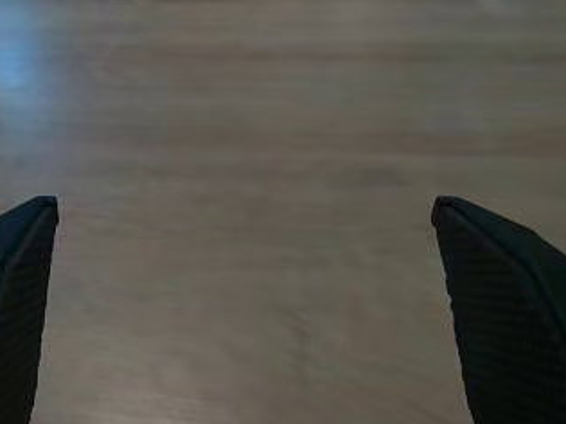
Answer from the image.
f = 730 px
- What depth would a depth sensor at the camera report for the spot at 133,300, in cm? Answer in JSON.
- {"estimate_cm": 27.9}
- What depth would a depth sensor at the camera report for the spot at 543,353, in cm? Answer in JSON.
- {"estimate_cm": 8.4}
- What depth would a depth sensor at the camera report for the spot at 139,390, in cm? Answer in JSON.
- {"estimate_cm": 24.6}
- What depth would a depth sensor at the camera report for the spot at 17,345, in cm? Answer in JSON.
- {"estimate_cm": 8.3}
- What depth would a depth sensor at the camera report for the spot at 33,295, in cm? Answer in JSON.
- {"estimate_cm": 9.1}
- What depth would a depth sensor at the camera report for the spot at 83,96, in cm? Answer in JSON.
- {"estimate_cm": 41.5}
